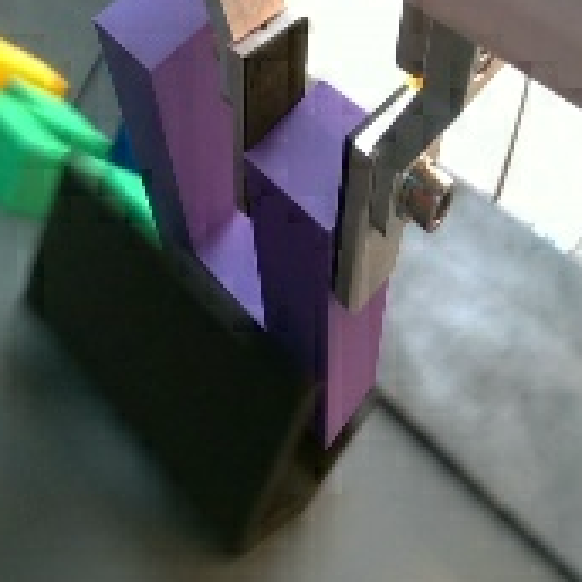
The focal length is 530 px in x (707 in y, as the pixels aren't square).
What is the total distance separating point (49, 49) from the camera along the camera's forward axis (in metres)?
0.500

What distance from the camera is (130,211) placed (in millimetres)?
189

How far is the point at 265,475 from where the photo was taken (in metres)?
0.158

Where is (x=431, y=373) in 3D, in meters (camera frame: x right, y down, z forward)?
(0.102, 0.046, 0.388)

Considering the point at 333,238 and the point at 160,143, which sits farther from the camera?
the point at 160,143

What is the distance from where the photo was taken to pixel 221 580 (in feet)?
0.496

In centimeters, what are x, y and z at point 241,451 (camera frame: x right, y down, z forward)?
(-1.5, 3.7, 16.2)

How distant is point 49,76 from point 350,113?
333mm

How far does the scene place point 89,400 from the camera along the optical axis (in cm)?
18.2

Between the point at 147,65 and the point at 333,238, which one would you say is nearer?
the point at 333,238

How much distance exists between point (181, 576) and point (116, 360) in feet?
0.218

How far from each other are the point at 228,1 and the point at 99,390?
11.4 cm

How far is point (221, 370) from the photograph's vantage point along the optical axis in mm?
166

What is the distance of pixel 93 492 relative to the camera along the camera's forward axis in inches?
5.85

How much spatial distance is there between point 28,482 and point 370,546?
137 mm

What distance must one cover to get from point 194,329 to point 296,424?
0.136 feet

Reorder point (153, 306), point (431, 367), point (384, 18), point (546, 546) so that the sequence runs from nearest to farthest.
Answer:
point (153, 306) → point (546, 546) → point (431, 367) → point (384, 18)

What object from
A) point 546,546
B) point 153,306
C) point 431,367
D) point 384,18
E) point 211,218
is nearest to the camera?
point 153,306

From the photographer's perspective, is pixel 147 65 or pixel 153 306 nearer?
pixel 147 65

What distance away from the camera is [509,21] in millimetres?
70

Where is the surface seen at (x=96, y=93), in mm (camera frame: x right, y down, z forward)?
(-197, -150, 540)

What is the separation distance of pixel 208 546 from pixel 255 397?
38 millimetres

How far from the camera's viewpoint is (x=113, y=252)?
0.615ft
